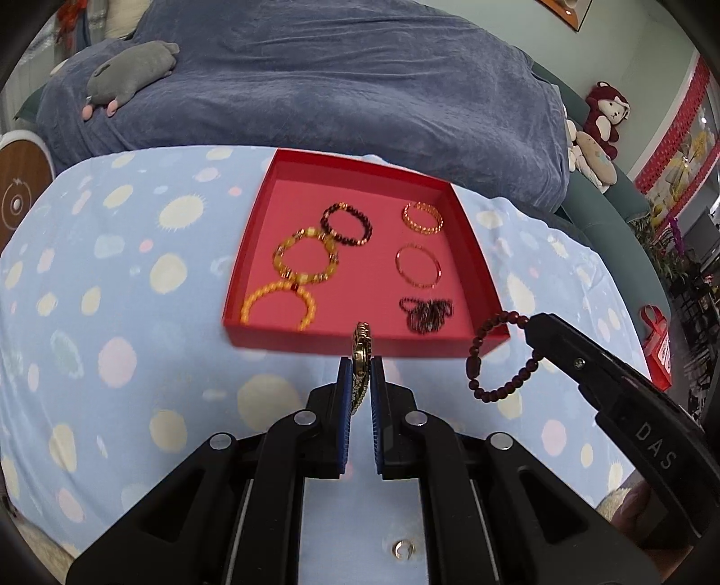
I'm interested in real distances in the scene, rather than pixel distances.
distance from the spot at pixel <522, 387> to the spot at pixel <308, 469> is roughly twenty-eight centimetres
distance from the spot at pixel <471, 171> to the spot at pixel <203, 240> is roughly ninety-two centimetres
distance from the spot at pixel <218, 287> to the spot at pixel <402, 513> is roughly twenty-six centimetres
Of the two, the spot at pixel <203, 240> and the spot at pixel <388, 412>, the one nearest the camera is the spot at pixel <388, 412>.
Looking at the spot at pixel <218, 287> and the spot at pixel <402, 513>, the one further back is the spot at pixel <218, 287>.
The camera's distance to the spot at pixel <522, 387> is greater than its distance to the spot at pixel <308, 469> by nineteen centimetres.
